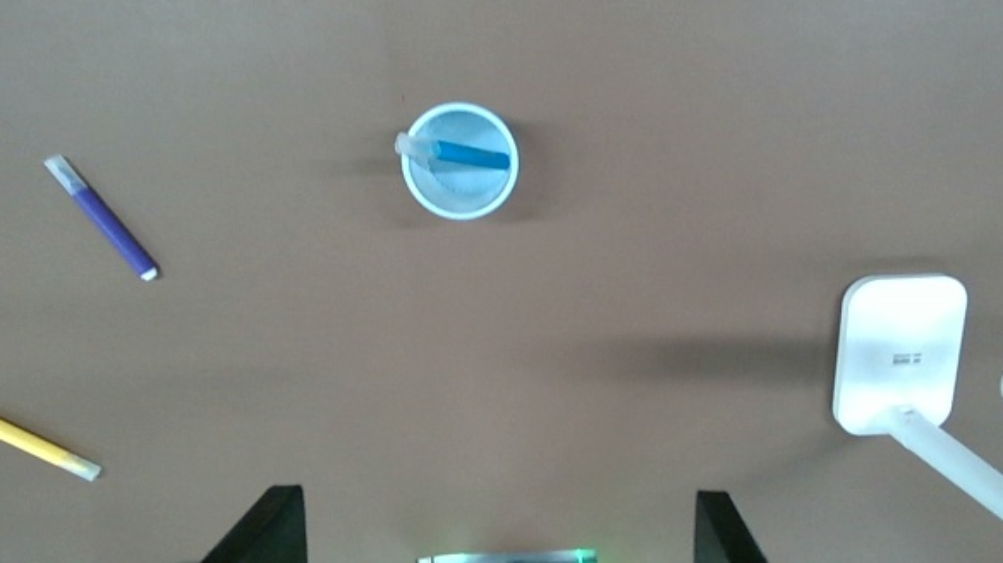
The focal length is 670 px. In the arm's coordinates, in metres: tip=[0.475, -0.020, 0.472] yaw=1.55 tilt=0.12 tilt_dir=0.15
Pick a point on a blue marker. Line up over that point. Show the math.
Blue marker: pixel (469, 158)
Going straight down, the gripper lands at: (522, 212)
Offset right in the image ≈ -0.043 m
Offset up in the image ≈ 0.055 m
Image right, in the arm's axes = (cos(yaw), sin(yaw)) = (cos(1.55), sin(1.55)) = (0.021, 1.000)
Image up, in the arm's axes = (-sin(yaw), cos(yaw)) = (-1.000, 0.021)
Move = offset right * image right + offset up * image up = -0.043 * (0.021, 1.000) + 0.055 * (-1.000, 0.021) = (-0.056, -0.042) m
Target = tip + move = (0.475, -0.020) + (-0.056, -0.042) = (0.419, -0.062) m
Distance to move = sqrt((-0.056)^2 + (-0.042)^2) = 0.070 m
Lined up before the move (within 0.02 m)? 0.070 >= 0.02, so no
